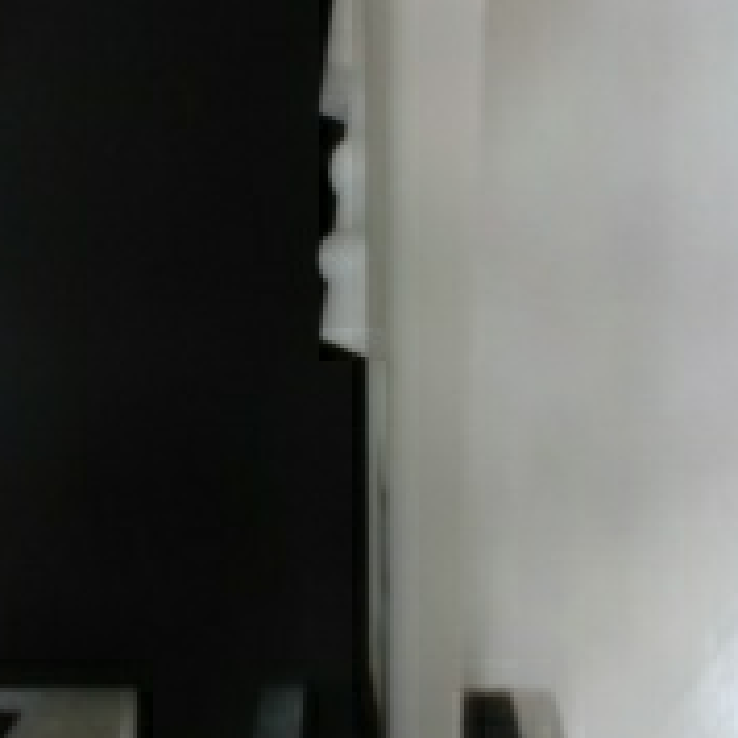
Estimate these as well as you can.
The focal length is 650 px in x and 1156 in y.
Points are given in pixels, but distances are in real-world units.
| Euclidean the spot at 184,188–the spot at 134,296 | 1.6 cm |
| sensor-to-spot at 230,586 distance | 13.5 cm |
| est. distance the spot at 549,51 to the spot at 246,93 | 5.9 cm |
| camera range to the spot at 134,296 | 13.1 cm |
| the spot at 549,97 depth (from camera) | 12.4 cm |
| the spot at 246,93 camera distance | 13.2 cm |
